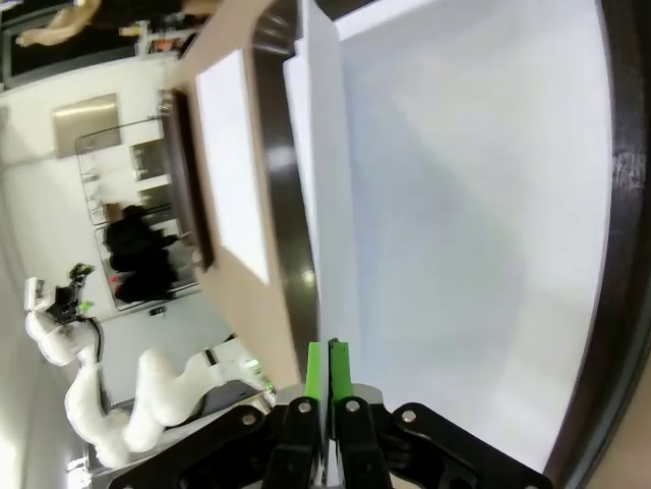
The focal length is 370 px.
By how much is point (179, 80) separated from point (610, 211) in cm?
77.6

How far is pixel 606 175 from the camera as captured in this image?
4.08 inches

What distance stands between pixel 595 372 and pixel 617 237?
6.0 cm

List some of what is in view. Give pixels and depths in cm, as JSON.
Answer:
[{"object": "held sheet", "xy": [468, 204], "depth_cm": 16.8}]

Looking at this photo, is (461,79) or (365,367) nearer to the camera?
(461,79)

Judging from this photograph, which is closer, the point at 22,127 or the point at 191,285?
the point at 22,127

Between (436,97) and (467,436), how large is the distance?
150 mm

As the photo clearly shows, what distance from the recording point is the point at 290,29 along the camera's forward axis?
23.8cm

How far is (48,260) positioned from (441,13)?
15.700ft

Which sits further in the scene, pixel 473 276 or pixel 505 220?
pixel 473 276

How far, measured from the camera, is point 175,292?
4.380 m

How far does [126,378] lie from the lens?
4272mm

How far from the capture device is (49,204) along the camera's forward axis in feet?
11.024

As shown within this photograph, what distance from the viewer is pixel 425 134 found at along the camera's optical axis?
0.178m

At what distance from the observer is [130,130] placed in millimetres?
3670

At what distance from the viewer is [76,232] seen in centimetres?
362.1

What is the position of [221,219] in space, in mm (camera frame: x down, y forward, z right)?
(-61, 605, -182)

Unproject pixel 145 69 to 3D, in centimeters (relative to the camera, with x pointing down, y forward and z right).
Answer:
(-217.1, 353.8, -213.1)
